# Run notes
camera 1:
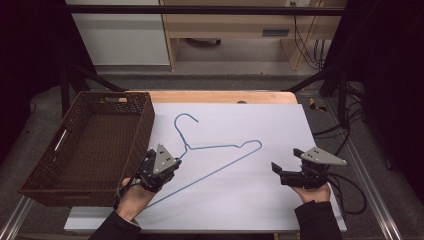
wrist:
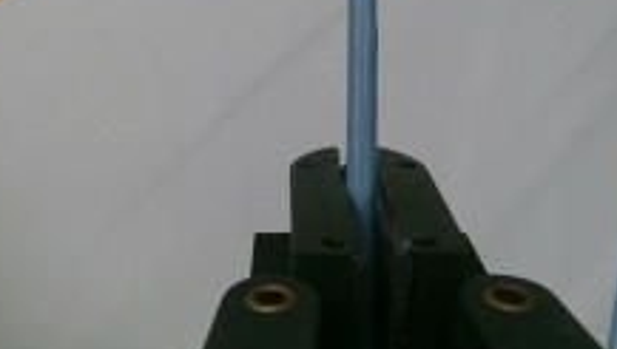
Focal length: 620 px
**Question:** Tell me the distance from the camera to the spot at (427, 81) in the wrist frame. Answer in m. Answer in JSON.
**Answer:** {"result_m": 0.293}

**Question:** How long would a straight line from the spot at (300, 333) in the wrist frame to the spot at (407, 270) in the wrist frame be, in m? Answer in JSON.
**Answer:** {"result_m": 0.018}

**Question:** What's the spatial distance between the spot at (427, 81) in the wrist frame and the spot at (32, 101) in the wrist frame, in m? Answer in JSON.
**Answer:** {"result_m": 0.219}

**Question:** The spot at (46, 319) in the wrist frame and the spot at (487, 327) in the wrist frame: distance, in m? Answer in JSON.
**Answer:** {"result_m": 0.249}

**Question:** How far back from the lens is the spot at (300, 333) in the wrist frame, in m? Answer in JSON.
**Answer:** {"result_m": 0.067}

